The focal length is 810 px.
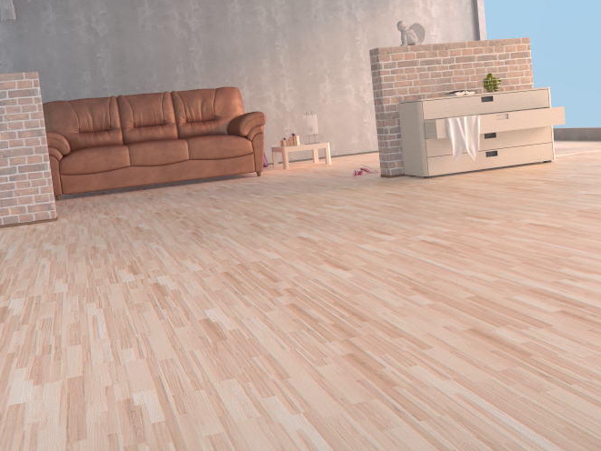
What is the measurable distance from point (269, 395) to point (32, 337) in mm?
1051

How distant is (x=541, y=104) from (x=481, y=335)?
476 centimetres

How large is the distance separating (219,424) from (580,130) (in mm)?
7878

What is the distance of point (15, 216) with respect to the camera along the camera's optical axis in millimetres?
5803

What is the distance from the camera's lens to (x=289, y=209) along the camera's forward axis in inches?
200

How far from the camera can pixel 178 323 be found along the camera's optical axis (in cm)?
247

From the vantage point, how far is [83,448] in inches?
62.4

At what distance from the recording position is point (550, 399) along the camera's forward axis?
1532 mm

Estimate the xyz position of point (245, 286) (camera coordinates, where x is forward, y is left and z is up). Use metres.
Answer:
(2.89, 0.19, -0.22)

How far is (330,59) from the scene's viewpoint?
1006 centimetres

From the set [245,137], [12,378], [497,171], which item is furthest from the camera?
[245,137]

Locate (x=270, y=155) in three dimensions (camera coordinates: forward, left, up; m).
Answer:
(9.99, 0.37, 0.86)

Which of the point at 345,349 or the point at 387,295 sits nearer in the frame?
the point at 345,349

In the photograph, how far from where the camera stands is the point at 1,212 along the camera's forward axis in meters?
5.78

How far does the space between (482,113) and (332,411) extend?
4940mm

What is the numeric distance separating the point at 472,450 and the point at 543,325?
734mm

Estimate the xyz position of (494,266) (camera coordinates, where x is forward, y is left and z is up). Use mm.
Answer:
(2754, -668, -143)

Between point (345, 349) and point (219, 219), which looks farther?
point (219, 219)

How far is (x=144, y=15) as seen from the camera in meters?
9.41

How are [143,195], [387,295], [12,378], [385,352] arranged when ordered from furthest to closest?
[143,195] > [387,295] > [12,378] > [385,352]

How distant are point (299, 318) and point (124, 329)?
0.54 metres

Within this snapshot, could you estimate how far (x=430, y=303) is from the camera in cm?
236

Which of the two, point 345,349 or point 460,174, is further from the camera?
point 460,174
